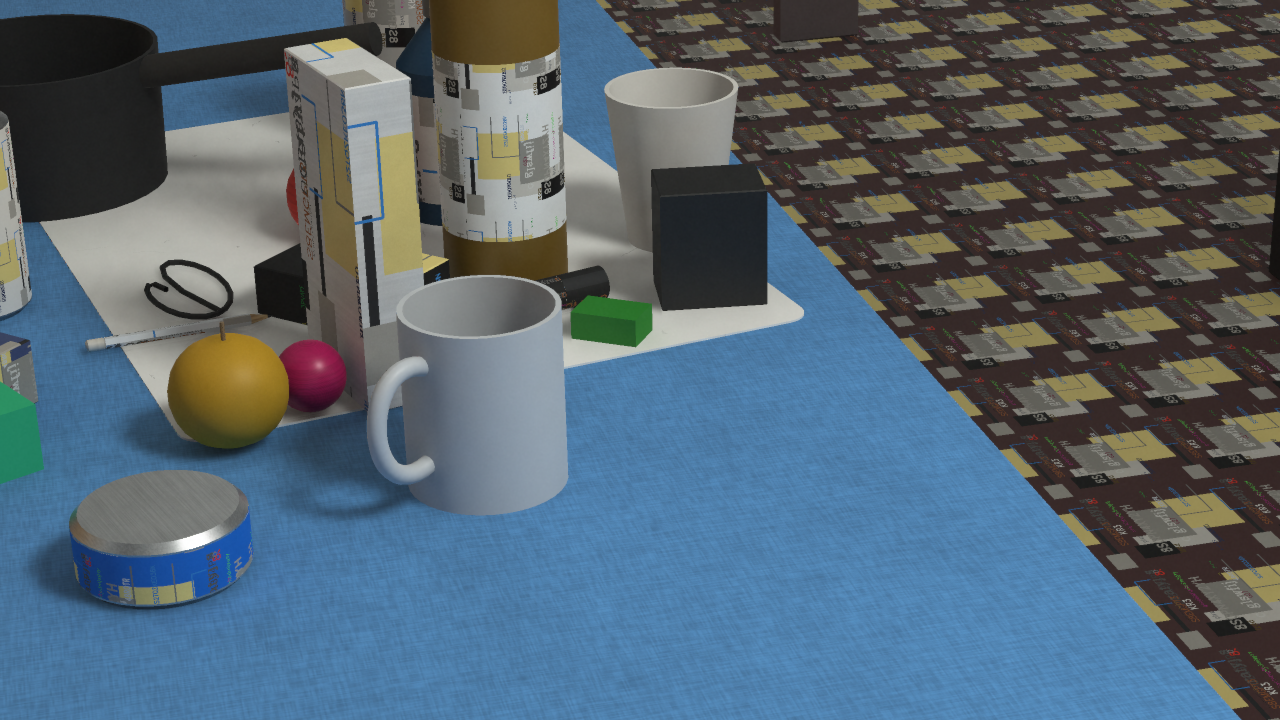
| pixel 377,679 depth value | 1.1 m |
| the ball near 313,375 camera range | 1.3 m |
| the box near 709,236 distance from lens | 1.4 m |
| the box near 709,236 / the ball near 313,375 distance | 0.3 m |
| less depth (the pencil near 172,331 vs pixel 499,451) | pixel 499,451 |
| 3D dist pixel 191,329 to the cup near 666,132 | 0.3 m |
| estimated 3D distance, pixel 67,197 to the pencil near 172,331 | 0.2 m |
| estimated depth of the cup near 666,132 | 1.5 m |
